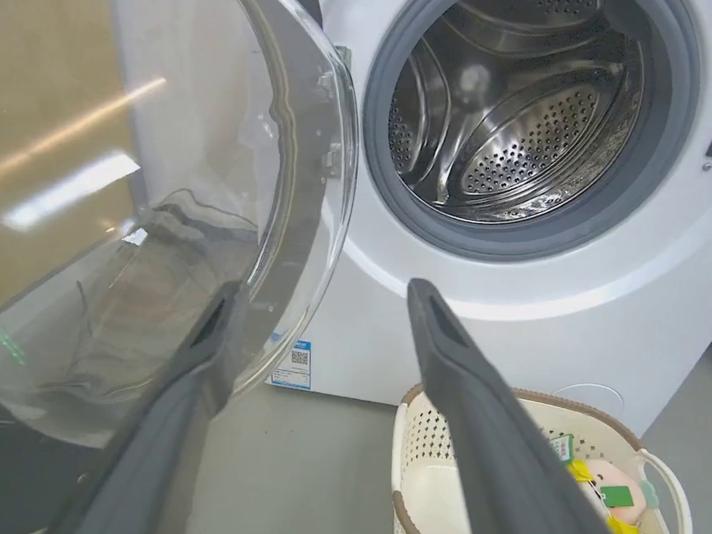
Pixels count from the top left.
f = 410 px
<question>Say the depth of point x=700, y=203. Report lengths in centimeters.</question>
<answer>45.0</answer>
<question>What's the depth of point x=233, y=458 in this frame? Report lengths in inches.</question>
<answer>23.7</answer>
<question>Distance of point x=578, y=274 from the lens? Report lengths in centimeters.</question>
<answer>51.4</answer>
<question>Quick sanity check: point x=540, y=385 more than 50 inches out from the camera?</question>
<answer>no</answer>
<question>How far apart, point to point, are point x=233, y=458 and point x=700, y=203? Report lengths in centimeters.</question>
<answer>69.2</answer>
